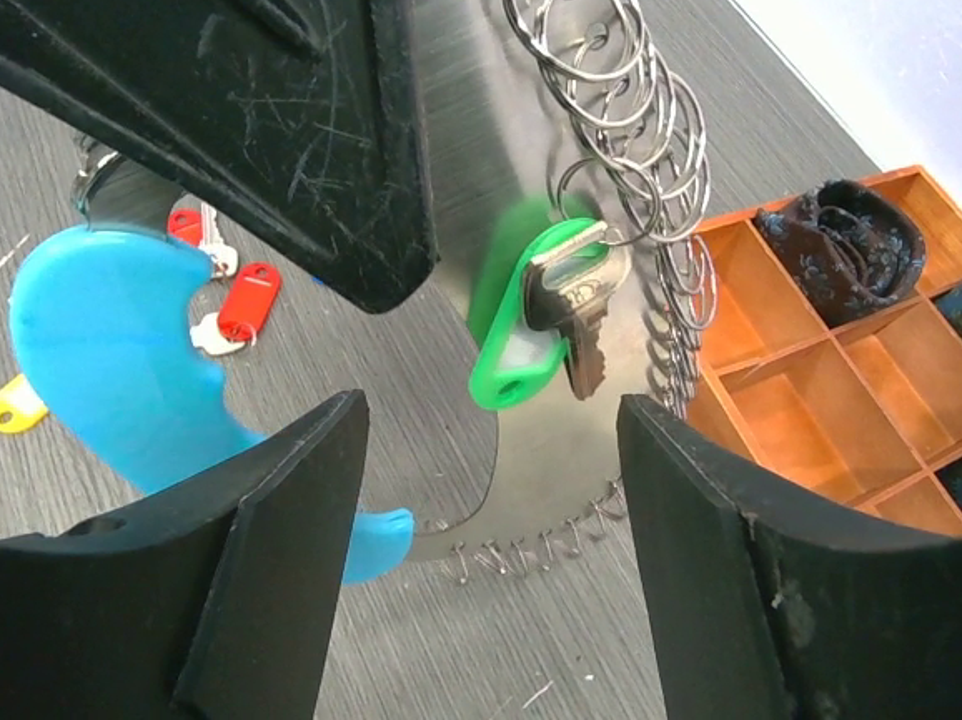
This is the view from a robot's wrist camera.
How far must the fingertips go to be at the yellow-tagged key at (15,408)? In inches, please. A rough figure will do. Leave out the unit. 10
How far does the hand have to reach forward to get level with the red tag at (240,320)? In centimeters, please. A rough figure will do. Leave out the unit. 13
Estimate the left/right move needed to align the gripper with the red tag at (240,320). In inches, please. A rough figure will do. left 5
